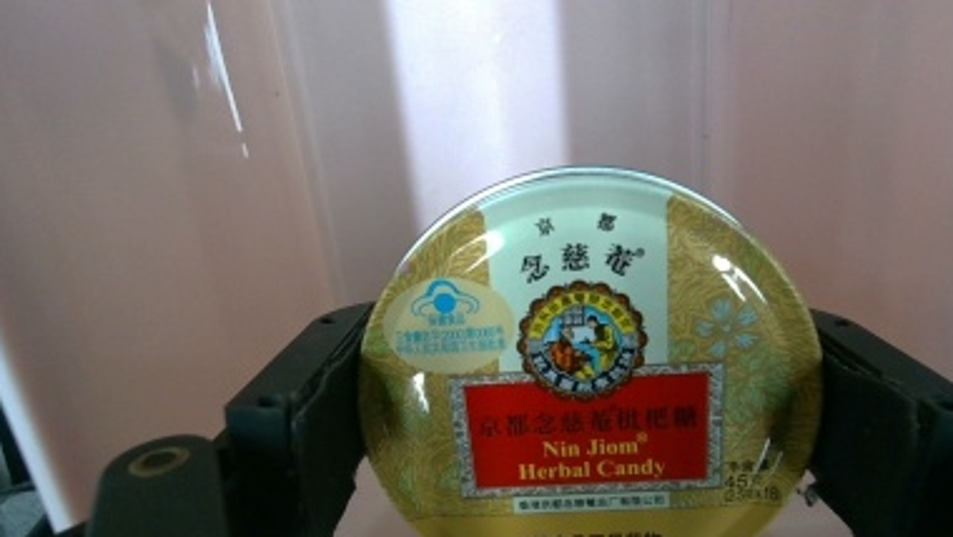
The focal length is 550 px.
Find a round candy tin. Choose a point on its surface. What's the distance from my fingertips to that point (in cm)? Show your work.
Where the fingertips would meet: pixel (568, 332), depth ≈ 11.2 cm
Round candy tin: pixel (590, 367), depth ≈ 6.9 cm
Ahead = object depth - fingertip depth = 6.9 - 11.2 = -4.3 cm
Right of the fingertips ≈ -0.1 cm
Down from the fingertips ≈ 0.2 cm
Straight-line distance = sqrt(ahead^2 + right^2 + down^2) = sqrt((-4.3)^2 + (-0.1)^2 + 0.2^2) = 4.3 cm
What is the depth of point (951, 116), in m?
0.197
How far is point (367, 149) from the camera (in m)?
0.190
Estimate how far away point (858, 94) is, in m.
0.192
